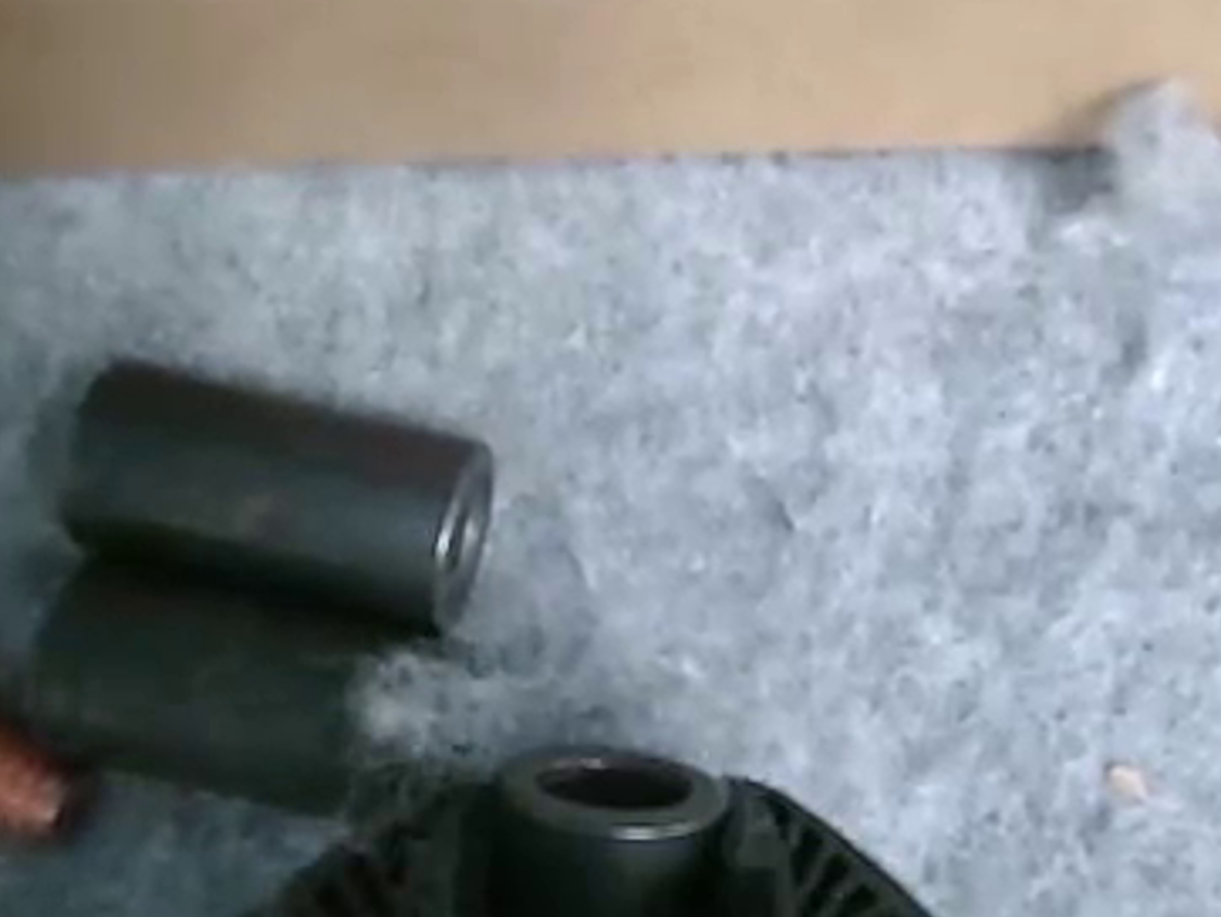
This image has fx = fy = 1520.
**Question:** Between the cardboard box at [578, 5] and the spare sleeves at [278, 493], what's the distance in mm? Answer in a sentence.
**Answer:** The straight-line distance between the cardboard box at [578, 5] and the spare sleeves at [278, 493] is 47 mm.

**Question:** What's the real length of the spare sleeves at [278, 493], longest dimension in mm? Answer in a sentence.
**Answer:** The real-world length of the spare sleeves at [278, 493] comes to approximately 35 mm.

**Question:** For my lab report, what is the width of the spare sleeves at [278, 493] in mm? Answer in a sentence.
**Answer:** The real width of the spare sleeves at [278, 493] is roughly 17 mm.

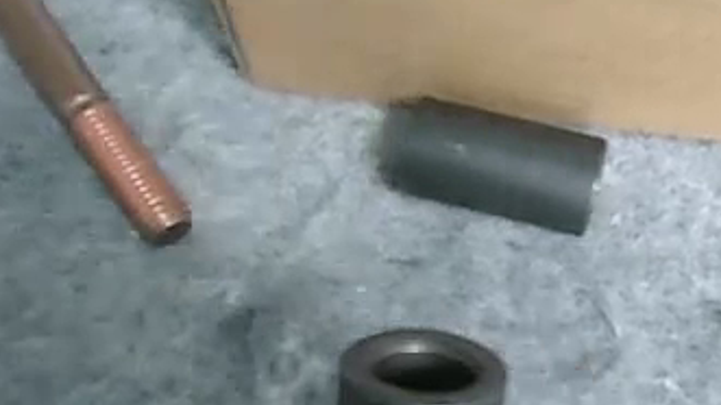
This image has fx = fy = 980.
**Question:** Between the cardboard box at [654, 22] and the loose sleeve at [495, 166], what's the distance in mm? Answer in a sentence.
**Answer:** The straight-line distance between the cardboard box at [654, 22] and the loose sleeve at [495, 166] is 34 mm.

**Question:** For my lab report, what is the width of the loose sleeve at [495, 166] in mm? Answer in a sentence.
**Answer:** The real width of the loose sleeve at [495, 166] is roughly 17 mm.

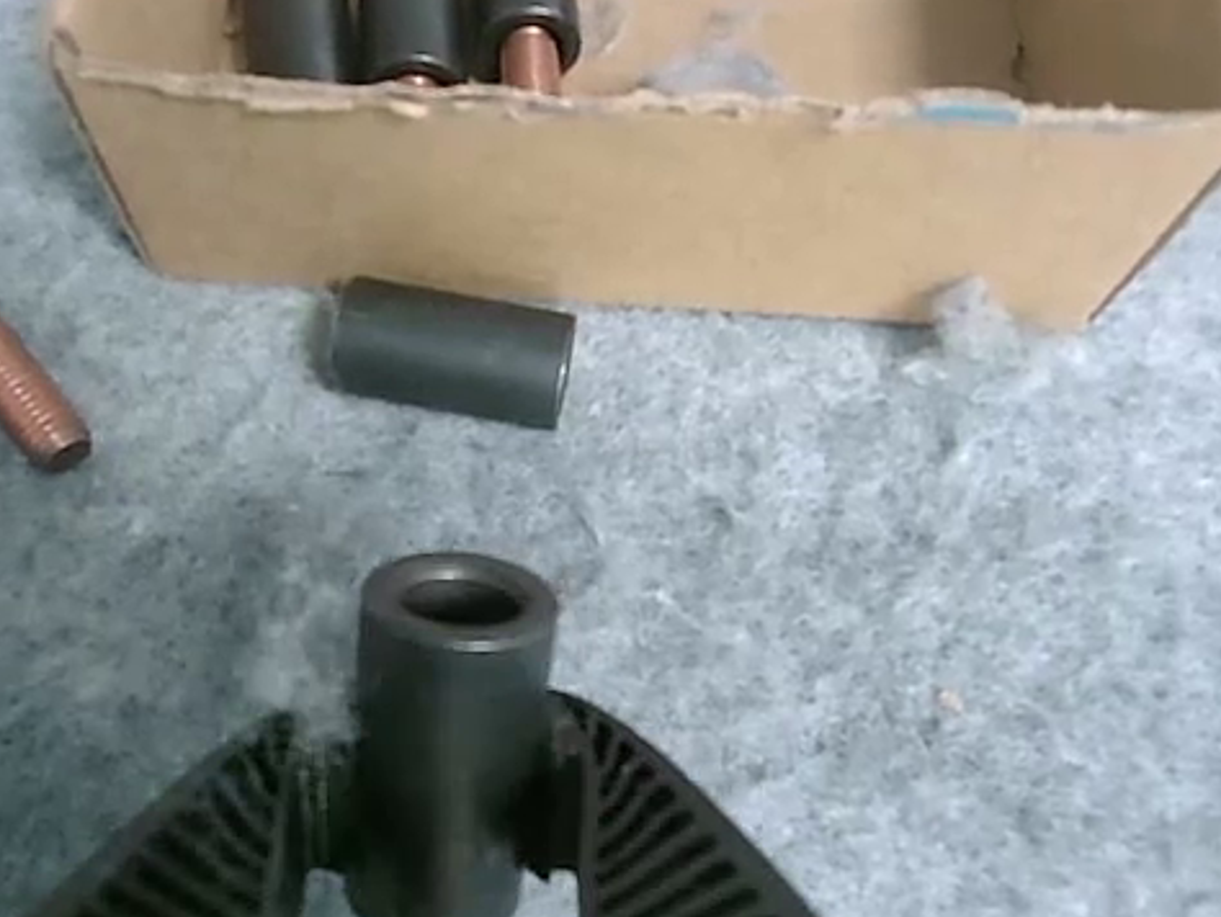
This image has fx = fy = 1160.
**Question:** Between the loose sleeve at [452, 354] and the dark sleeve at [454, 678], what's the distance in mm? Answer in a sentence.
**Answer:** The straight-line distance between the loose sleeve at [452, 354] and the dark sleeve at [454, 678] is 73 mm.

